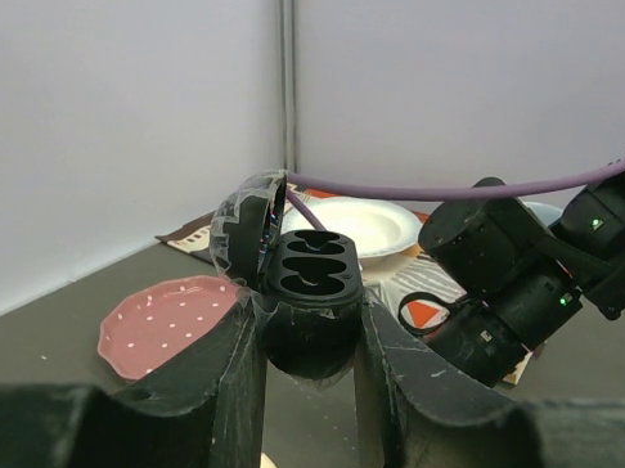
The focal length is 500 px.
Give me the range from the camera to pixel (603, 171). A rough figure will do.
about 32 cm
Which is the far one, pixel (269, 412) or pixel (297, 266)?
pixel (269, 412)
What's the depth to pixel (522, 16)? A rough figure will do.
about 69 cm
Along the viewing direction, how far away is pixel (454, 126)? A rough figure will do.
about 80 cm
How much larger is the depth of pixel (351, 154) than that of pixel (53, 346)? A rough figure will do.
about 38 cm
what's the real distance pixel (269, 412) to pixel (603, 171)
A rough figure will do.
about 35 cm
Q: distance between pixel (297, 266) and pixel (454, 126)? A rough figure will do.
about 73 cm
